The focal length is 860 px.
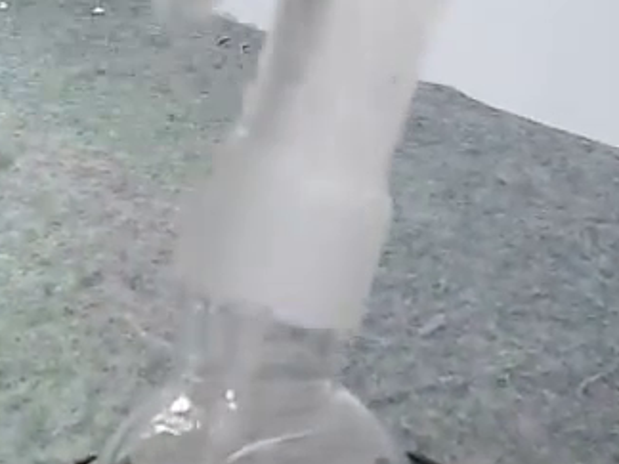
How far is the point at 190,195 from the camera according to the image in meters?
0.358

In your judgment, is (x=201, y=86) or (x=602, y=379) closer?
(x=602, y=379)

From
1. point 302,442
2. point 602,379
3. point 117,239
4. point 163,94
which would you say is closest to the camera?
point 302,442

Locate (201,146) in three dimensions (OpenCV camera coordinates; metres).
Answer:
(-0.048, -0.038, 0.387)

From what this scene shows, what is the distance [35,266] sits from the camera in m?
0.323

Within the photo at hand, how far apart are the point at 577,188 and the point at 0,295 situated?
9.14 inches

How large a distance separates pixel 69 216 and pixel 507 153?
18.8cm

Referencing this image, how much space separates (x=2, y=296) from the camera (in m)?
0.310

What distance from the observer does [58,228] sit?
34.1cm

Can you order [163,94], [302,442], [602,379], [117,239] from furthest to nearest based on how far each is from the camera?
[163,94] → [117,239] → [602,379] → [302,442]

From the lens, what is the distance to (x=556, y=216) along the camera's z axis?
1.132ft

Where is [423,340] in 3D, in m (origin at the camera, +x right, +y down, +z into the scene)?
(0.039, 0.037, 0.292)

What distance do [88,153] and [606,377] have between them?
234 millimetres

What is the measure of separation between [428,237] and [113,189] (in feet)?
0.433

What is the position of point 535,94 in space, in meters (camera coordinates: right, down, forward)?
(0.110, -0.067, 0.430)

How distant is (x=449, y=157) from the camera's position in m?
0.380

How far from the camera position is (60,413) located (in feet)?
0.881

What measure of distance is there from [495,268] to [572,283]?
0.027 m

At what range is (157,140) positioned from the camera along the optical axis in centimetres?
39.0

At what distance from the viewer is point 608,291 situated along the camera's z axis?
31.1cm

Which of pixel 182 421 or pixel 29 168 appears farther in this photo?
pixel 29 168

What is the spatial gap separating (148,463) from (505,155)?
295mm

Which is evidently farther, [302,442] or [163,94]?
[163,94]
